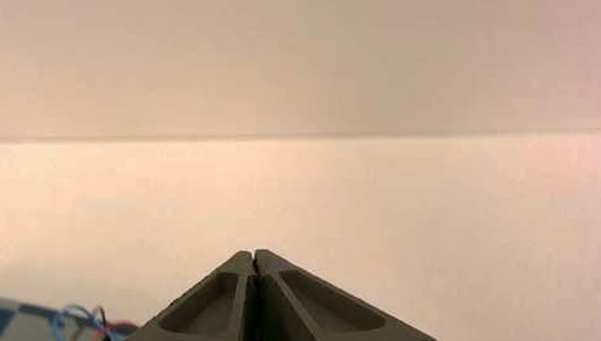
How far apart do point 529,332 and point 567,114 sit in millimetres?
264

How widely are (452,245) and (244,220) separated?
0.21 metres

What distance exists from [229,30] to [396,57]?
0.18 m

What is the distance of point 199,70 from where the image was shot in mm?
627

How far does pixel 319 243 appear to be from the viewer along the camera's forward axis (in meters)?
0.54

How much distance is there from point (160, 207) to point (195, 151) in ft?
0.33

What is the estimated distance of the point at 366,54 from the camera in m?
0.59

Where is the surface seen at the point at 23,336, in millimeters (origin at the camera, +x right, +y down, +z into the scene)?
(-233, 140, 417)

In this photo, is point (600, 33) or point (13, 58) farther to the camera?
point (13, 58)

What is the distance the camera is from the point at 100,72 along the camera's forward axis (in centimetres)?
64.3

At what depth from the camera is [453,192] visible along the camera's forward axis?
1.879 ft

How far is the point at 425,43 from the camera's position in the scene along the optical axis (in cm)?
57.5

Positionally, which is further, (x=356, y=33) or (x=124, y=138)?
(x=124, y=138)

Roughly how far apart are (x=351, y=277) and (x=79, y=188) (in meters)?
0.36

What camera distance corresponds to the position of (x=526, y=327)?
17.93 inches

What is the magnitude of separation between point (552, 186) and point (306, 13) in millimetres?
302

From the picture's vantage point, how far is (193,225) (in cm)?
57.4

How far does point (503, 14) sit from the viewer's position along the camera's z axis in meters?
0.55

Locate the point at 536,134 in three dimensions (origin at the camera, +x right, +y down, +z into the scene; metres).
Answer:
(0.255, -0.039, 0.627)

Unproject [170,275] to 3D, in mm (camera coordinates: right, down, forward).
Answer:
(-132, 106, 527)
